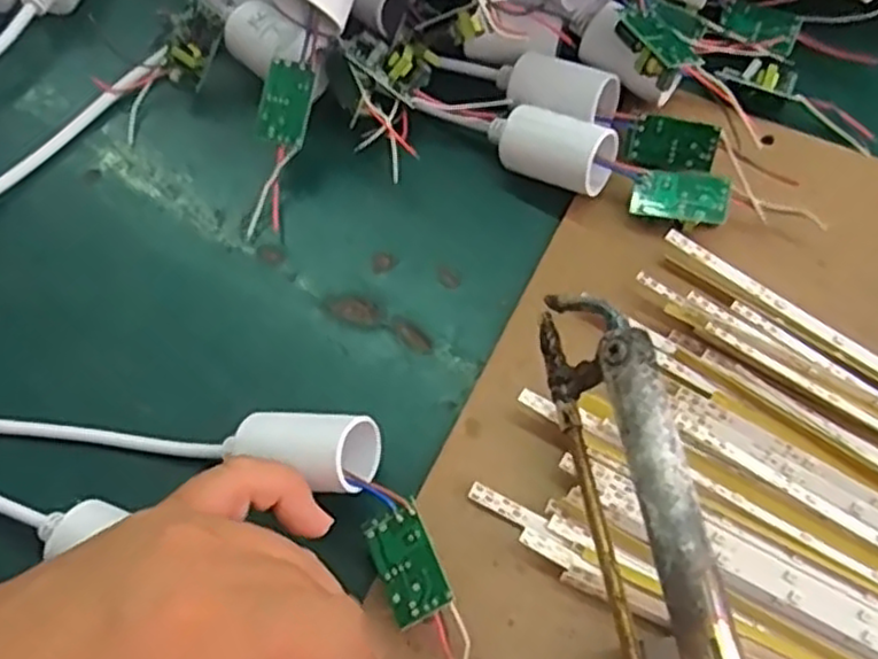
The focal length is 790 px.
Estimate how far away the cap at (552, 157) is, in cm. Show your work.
Opposite edges: (490, 123), (614, 161)
Physical span ≈ 5.4 cm
Apparent span = √((614 − 490)² + (161 − 123)²) = 130 px
Depth = focal length × physical span / apparent span = 790 × 5.4 / 130 = 32.8 cm
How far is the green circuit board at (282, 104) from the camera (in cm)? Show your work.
Opposite edges: (295, 61), (278, 146)
Physical span ≈ 3.6 cm
Apparent span = √((295 − 278)² + (146 − 61)²) = 87 px
Depth = focal length × physical span / apparent span = 790 × 3.6 / 87 = 32.7 cm
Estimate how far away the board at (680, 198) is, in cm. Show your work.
Opposite edges: (632, 188), (729, 203)
Physical span ≈ 4.1 cm
Apparent span = √((729 − 632)² + (203 − 188)²) = 98 px
Depth = focal length × physical span / apparent span = 790 × 4.1 / 98 = 33.1 cm
